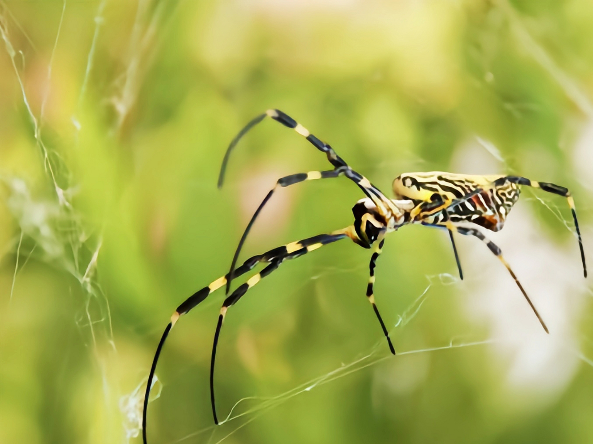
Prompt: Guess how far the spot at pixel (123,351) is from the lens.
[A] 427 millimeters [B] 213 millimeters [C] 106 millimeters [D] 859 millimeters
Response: C

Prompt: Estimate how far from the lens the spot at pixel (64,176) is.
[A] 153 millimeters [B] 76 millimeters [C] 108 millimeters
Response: C

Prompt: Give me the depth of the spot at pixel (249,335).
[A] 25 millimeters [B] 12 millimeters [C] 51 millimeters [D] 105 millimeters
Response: D

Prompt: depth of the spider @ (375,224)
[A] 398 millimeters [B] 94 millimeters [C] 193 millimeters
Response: B

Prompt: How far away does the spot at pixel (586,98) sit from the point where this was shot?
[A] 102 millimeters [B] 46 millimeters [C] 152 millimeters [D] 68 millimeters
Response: A

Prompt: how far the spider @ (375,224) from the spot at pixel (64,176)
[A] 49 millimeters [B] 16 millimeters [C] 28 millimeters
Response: A

